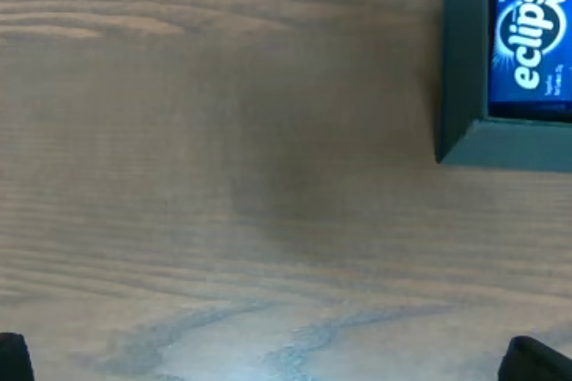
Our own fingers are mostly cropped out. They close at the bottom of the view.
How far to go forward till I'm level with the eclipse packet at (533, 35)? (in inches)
Around 7.1 in forward.

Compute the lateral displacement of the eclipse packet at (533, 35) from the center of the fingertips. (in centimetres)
13.3 cm to the right or so.

